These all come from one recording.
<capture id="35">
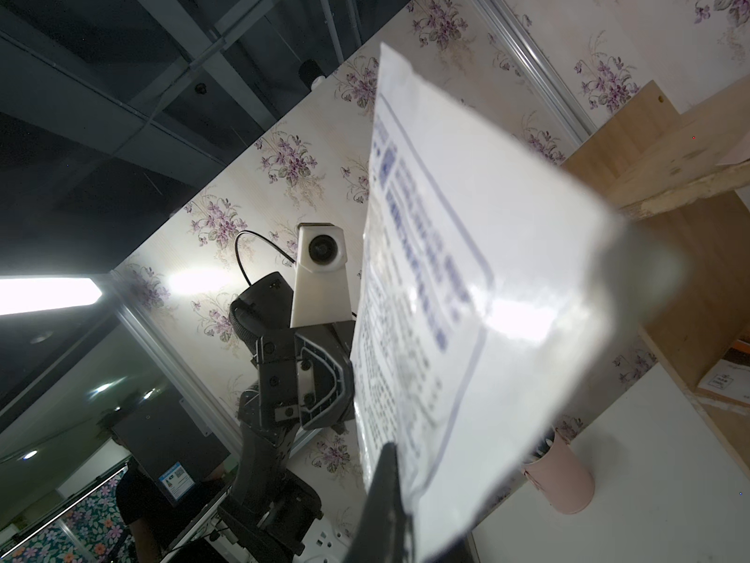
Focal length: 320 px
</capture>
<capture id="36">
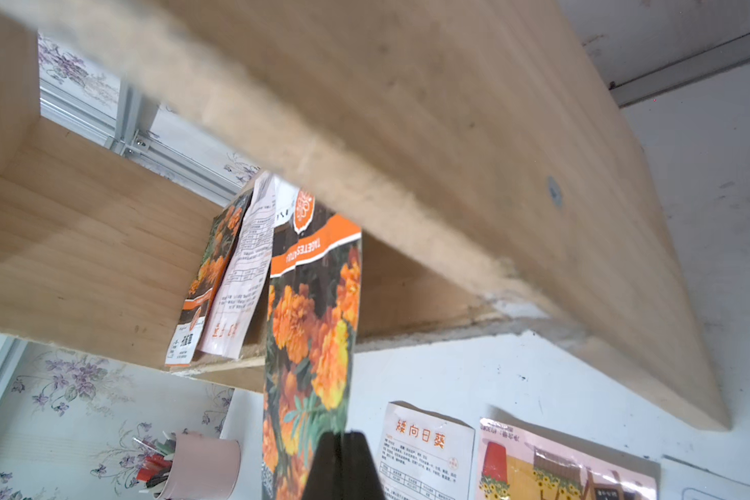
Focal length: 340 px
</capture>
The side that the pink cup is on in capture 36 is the left.
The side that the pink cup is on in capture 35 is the right.
